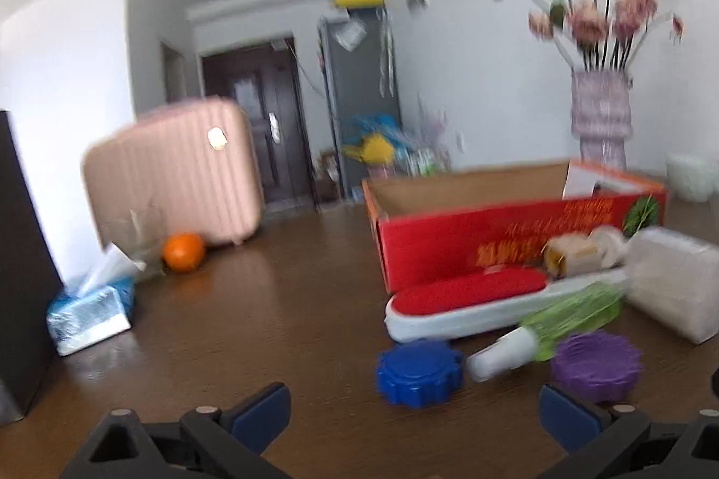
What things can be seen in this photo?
A table holds a red cardboard box, a red and white brush, a green tube with a white cap, blue and purple lids, a tissue pack, an orange fruit, a pink case and a vase of flowers.

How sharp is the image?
Somewhat blurry

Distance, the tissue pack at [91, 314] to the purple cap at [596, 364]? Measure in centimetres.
Around 47.7 centimeters

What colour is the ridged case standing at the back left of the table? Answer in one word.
Pink

